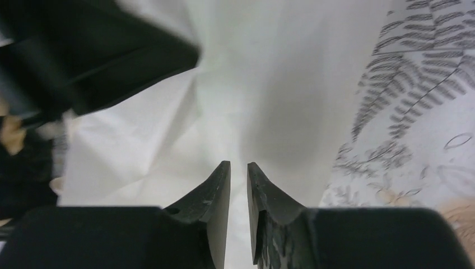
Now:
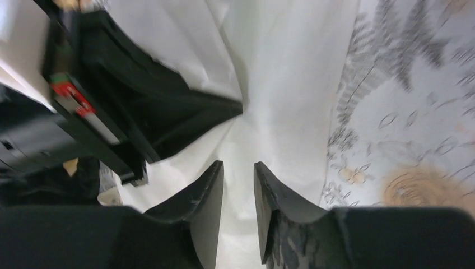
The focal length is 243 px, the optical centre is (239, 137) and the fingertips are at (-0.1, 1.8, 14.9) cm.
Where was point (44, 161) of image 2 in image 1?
out of view
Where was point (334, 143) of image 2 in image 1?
[377, 158]
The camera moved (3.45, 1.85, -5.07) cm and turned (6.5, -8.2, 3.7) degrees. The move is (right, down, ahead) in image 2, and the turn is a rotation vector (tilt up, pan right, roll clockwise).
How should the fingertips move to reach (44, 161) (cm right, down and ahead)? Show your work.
In image 1: out of view, so can't triangulate
Depth by eye ≈ 14.3 cm
Right of the camera ≈ -11.7 cm
Down from the camera ≈ 1.5 cm
From the fingertips = (right, down, depth) - fingertips = (-11.7, 1.5, 14.3) - (-0.1, 1.8, 14.9) = (-11.6, -0.3, -0.6) cm
Would the fingertips close on that exact spot? no
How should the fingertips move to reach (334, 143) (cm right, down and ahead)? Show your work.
In image 1: (377, 158)
Lens distortion: small
With the camera's turn undone = (377, 158) rotated by (-6.5, 8.2, -3.7) degrees = (432, 179)
Parallax in x = 432 - 334 = 98 px
Pixels from centre = 432 - 239 = 193 px
Depth = (focal length · move right - pixels from centre · move ahead) / parallax = (243 · 3.45 - 193 · (-5.07)) / 98 = (838.35 - (-978.51)) / 98 = 1816.86 / 98 = 18.5 cm
Right of the camera = (x - centre x) · depth / focal length = (334 - 239) · 18.5 / 243 = 7.2 cm
Down from the camera = (y - centre y) · depth / focal length = (143 - 137) · 18.5 / 243 = 0.5 cm
From the fingertips = (right, down, depth) - fingertips = (7.2, 0.5, 18.5) - (-0.1, 1.8, 14.9) = (7.3, -1.3, 3.6) cm
Would the fingertips close on that exact spot? no
